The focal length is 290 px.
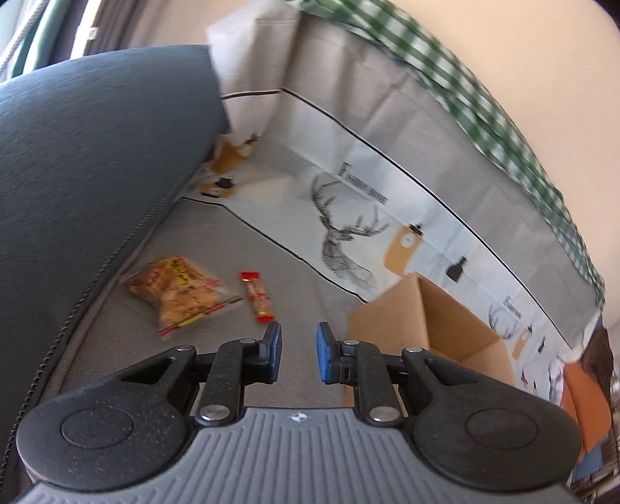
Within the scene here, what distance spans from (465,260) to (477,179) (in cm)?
20.5

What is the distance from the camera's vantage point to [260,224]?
0.438 meters

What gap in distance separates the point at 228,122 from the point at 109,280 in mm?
272

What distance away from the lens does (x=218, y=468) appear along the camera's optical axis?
42 mm

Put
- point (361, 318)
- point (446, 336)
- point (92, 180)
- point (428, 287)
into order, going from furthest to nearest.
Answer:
point (446, 336), point (361, 318), point (428, 287), point (92, 180)

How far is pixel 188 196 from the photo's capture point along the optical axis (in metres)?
0.401

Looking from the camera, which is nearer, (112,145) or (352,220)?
(112,145)

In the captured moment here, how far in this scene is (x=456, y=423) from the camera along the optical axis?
52 mm

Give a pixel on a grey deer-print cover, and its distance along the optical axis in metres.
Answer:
(348,232), 0.579 metres

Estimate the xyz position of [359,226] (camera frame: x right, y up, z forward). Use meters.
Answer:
(0.121, 0.070, 0.589)

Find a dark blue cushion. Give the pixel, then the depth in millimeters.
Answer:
(85, 163), 144 millimeters

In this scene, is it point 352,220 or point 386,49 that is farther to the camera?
point 352,220

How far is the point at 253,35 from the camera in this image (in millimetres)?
341

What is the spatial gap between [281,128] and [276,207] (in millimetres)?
143

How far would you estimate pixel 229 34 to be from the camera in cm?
34.4

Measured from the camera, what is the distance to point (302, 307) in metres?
0.390

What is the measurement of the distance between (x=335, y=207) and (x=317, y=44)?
1.064ft

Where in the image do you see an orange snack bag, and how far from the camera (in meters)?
[180,292], 0.261 meters

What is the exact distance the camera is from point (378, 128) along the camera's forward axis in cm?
49.6

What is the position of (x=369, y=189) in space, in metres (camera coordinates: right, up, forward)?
(0.138, 0.142, 0.560)

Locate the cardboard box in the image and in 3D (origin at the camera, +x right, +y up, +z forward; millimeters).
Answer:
(457, 329), at (265, -119, 429)
